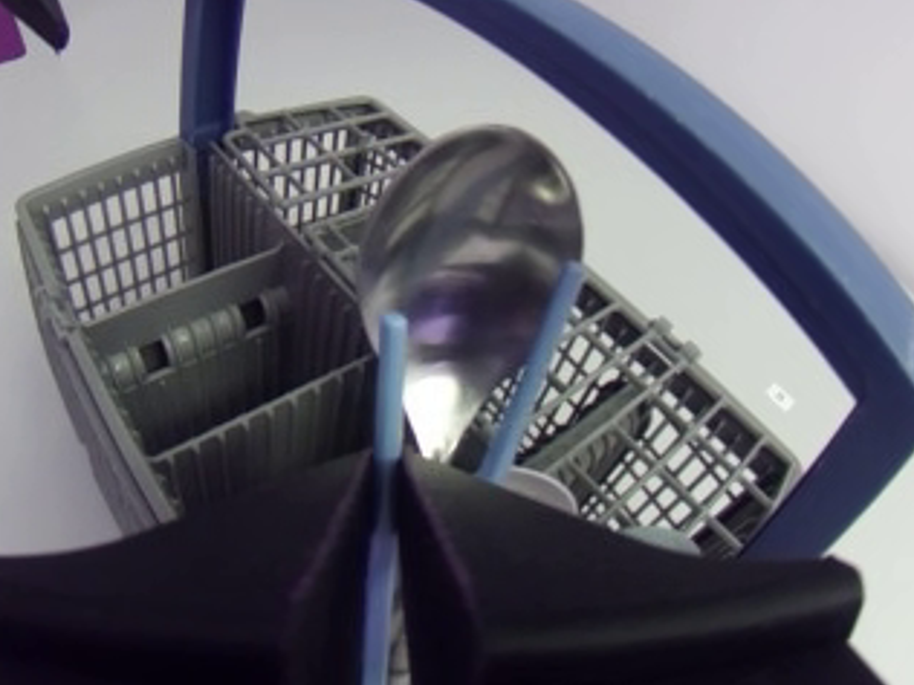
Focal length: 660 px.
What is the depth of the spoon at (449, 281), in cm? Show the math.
Physical span ≈ 3.4 cm
Endpoints: (364, 237), (539, 327)
Span in pixels = √((539 − 364)² + (327 − 237)²) = 197 px
Depth = focal length × physical span ÷ span in pixels = 660 × 3.4 ÷ 197 = 11.4 cm
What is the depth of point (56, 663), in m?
0.036
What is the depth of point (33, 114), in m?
0.438
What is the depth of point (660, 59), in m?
0.091
